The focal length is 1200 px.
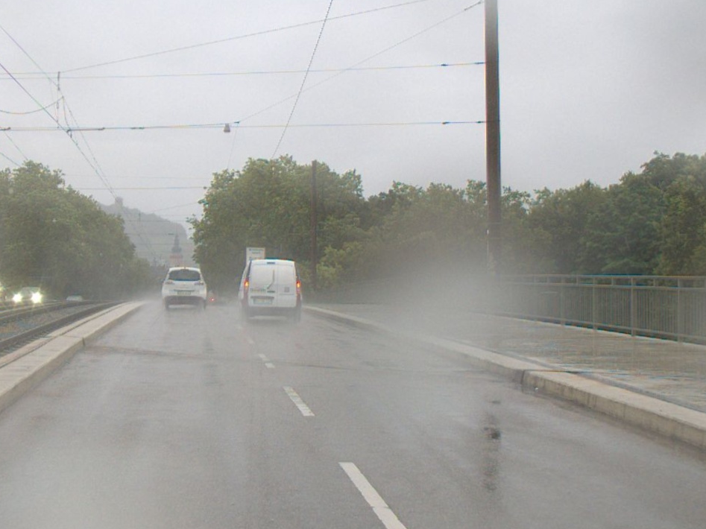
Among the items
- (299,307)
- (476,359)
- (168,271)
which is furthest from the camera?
(168,271)

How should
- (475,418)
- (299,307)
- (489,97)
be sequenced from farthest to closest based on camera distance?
(489,97)
(299,307)
(475,418)

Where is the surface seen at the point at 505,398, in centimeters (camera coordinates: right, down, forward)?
(181, 152, 1472)

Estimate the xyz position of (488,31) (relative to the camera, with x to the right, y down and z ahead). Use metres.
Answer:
(4.25, -7.03, 38.83)

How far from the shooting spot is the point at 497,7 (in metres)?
38.9

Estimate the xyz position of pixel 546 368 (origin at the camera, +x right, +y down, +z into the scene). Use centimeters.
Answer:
(262, 135, 1680)

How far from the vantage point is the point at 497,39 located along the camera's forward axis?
38.8 metres

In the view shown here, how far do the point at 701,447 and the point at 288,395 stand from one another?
5102 mm

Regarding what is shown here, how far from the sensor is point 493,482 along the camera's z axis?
8.87 metres

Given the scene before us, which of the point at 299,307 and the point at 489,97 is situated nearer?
the point at 299,307

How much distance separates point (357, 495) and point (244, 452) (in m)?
1.93

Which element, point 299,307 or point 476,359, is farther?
point 299,307

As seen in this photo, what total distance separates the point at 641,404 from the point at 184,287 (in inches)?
1397

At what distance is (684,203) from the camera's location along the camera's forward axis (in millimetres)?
79741

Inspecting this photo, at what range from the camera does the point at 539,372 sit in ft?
53.6

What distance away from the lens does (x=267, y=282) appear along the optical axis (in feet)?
112

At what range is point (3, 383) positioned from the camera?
44.2 ft

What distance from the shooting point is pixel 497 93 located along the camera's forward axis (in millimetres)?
38910

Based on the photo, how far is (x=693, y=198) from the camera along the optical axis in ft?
262

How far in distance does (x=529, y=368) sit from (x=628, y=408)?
3674 millimetres

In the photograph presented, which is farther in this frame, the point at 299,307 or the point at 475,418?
the point at 299,307

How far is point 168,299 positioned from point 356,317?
13.4 metres

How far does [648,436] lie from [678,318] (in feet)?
40.3
